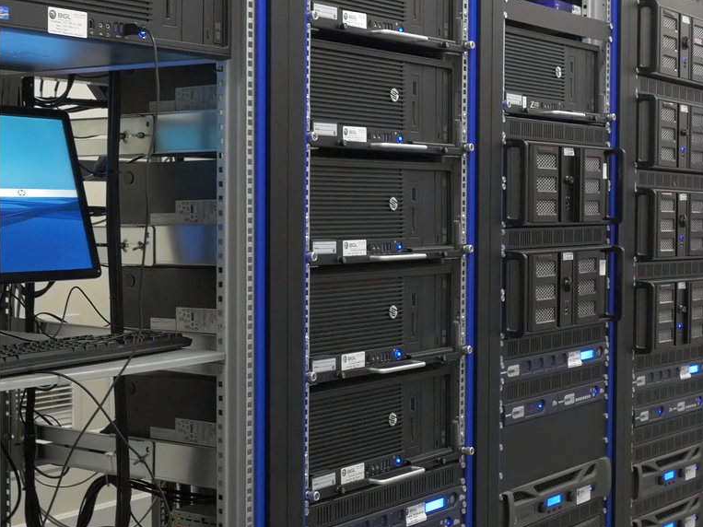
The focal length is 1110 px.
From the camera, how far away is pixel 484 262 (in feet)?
8.13

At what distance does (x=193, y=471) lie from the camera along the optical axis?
2049mm

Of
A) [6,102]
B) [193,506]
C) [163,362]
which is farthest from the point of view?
[6,102]

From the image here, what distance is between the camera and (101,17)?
167cm

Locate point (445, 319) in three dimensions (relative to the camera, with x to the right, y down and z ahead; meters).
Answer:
(0.20, 0.12, 2.40)

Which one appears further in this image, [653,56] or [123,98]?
[653,56]

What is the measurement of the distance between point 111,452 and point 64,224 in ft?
1.50

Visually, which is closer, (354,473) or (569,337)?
(354,473)

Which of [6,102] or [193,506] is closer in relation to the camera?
[193,506]

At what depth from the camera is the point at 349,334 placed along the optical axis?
2128mm

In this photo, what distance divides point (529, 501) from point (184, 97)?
126cm

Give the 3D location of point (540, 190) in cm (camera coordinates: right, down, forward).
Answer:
(44, -17, 256)

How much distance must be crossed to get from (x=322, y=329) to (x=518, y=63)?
900mm

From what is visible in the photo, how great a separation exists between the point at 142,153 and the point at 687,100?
175 cm

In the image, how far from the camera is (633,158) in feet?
9.78

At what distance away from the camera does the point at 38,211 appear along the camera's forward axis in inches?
79.9

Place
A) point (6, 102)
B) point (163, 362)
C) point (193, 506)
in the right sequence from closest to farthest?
point (163, 362) < point (193, 506) < point (6, 102)

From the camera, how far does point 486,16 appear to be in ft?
7.93

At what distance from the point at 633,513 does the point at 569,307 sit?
0.72 m

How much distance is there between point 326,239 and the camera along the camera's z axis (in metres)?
2.07

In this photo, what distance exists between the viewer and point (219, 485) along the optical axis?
1.96m

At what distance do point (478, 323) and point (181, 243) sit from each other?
28.6 inches

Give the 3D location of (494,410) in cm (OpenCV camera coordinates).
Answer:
(33, 34, 252)
